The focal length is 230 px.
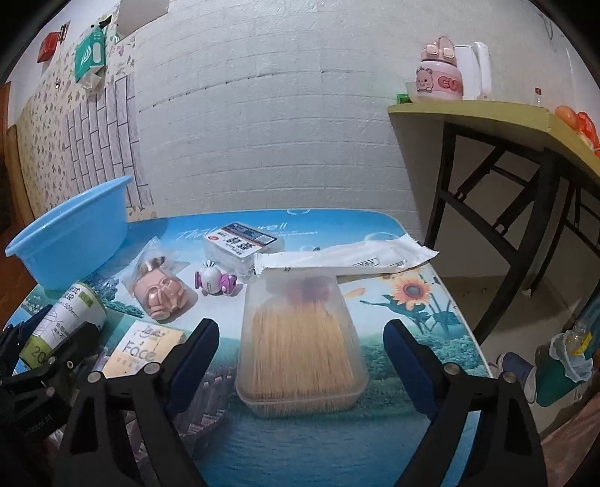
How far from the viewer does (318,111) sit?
59.2 cm

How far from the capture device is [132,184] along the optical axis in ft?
2.476

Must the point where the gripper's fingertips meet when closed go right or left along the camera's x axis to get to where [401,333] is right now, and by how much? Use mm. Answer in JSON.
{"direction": "right", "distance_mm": 43}

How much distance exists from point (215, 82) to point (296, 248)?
2.239 feet

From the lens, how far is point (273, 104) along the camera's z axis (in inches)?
23.13

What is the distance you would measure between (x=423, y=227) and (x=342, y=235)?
2.160 feet

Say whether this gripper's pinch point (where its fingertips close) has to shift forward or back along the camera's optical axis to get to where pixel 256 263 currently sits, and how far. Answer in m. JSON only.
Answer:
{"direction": "forward", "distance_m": 0.053}

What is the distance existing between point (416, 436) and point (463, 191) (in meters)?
0.608

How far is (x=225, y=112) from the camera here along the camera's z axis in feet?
1.983

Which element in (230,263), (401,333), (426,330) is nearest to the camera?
(401,333)

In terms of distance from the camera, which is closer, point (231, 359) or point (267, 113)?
point (231, 359)

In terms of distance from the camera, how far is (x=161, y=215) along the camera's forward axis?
83.3 cm

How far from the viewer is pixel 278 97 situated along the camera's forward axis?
574mm

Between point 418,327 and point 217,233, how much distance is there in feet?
0.682

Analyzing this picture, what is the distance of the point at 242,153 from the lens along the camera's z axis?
26.93 inches

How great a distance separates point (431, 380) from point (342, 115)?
71.7 cm

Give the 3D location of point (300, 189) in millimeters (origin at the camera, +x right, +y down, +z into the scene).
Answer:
(0, -226, 743)

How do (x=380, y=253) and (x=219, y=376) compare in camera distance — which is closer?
(x=219, y=376)

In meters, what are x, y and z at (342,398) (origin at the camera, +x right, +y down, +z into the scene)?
(0.020, 0.066, 0.091)

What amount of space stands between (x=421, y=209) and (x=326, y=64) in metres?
0.587

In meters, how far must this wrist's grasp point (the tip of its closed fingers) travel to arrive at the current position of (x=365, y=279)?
0.091

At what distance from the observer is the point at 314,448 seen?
84 mm

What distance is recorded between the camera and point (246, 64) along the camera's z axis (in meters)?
0.508

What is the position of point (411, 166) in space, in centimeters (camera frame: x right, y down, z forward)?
(36.8, -30.3, 65.6)

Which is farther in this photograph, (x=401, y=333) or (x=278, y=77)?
(x=278, y=77)

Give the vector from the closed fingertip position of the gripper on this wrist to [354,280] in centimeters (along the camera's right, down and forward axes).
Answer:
(4.6, -1.6, 6.9)

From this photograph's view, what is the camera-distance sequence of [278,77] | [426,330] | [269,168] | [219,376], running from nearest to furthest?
[219,376] → [426,330] → [278,77] → [269,168]
